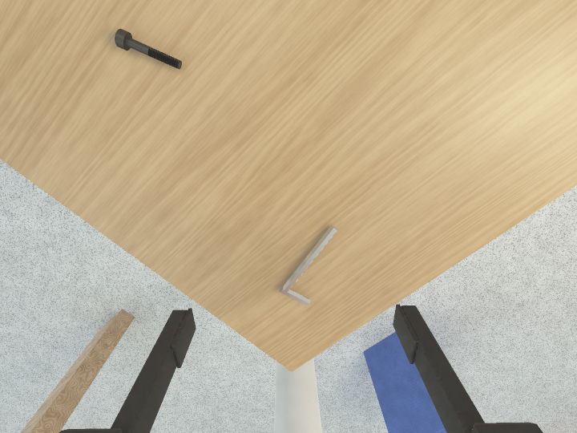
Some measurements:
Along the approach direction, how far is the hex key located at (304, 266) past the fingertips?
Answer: 4.6 centimeters
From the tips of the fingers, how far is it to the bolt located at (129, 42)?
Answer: 14.3 centimeters
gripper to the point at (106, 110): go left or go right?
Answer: left
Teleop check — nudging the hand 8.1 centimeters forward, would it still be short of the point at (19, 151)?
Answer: no
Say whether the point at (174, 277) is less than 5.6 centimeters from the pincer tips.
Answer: no
